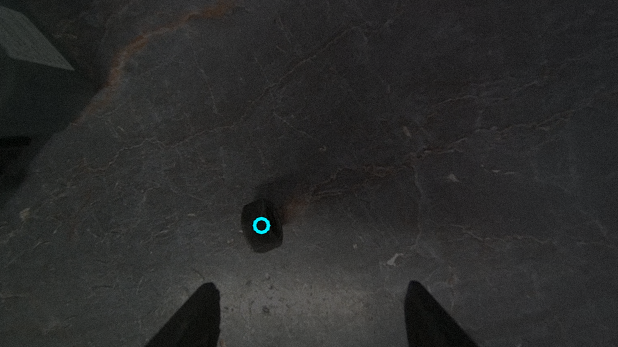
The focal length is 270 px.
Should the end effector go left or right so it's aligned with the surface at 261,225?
left
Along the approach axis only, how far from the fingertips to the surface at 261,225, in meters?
0.031
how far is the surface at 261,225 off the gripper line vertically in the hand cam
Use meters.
0.005 up
